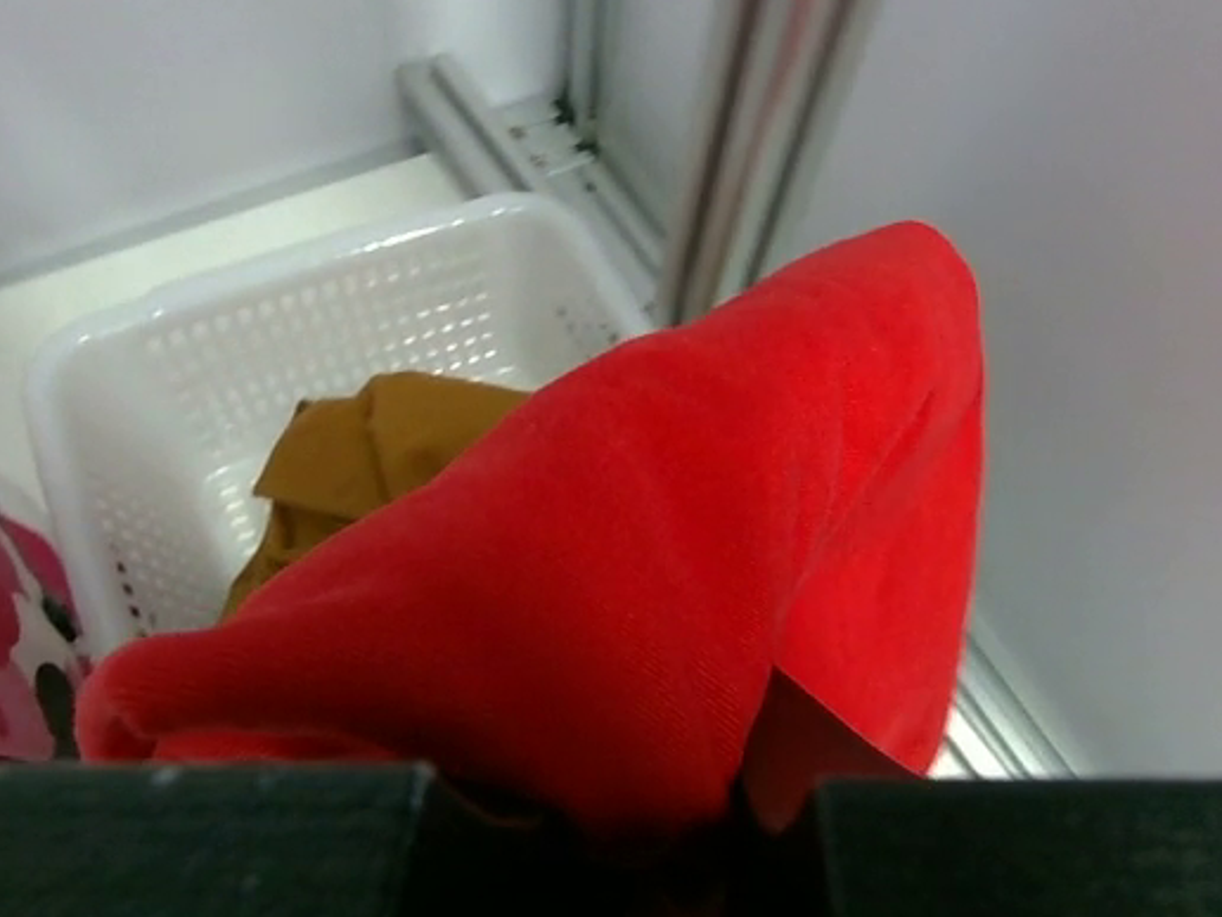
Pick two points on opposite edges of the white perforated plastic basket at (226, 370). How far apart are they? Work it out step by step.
Actual span: about 26.3 cm
Opposite edges: (52, 509), (620, 278)
Span in the image = sqrt((620 - 52)^2 + (509 - 278)^2) = 613 px
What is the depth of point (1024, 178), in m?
0.375
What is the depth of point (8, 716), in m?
0.238
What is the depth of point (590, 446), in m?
0.089
